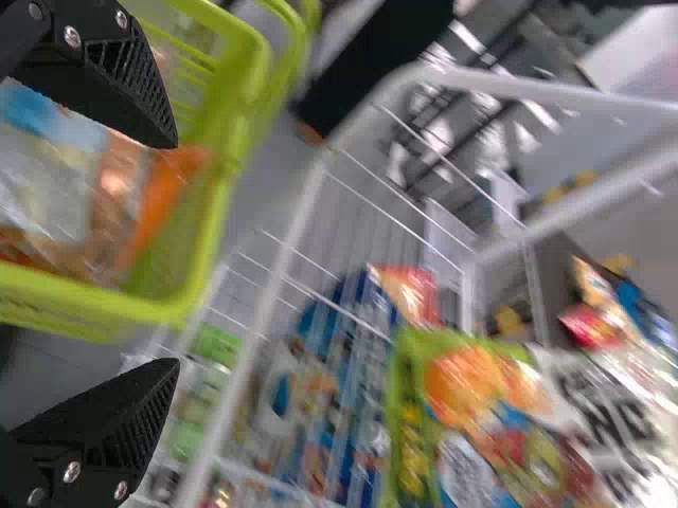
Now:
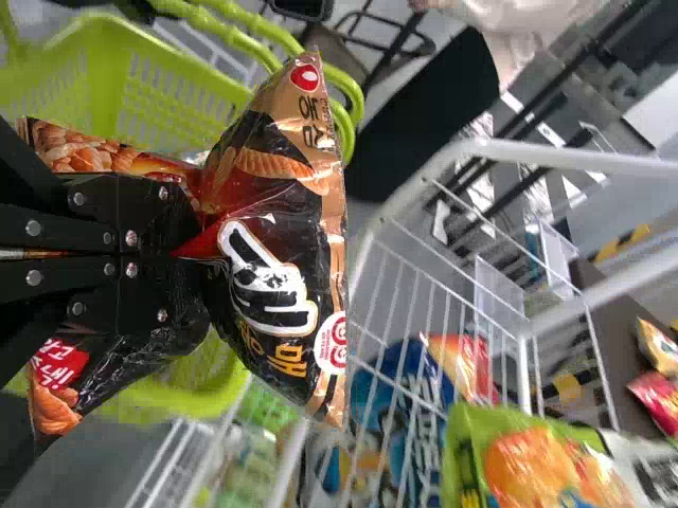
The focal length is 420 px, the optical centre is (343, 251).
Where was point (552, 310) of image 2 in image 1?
[496, 243]
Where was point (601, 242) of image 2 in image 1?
[549, 187]
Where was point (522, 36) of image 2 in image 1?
out of view
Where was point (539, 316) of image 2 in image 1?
[484, 250]
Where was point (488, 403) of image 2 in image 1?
[432, 328]
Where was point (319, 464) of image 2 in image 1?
[271, 389]
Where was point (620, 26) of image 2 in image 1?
out of view
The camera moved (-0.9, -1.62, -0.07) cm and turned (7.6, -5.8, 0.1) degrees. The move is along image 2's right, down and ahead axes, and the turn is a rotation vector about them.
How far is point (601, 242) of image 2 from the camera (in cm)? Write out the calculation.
Match in image 1: (549, 187)
Lens distortion: small
With the camera's turn undone = (549, 187) rotated by (-7.6, 5.8, -0.1) degrees = (602, 241)
Disparity in x = 602 - 601 = 1 px, too small to triangulate
Depth by eye ≈ 221.7 cm
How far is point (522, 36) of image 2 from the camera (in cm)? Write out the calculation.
Match in image 1: out of view, so can't triangulate
Depth by eye ≈ 150.7 cm
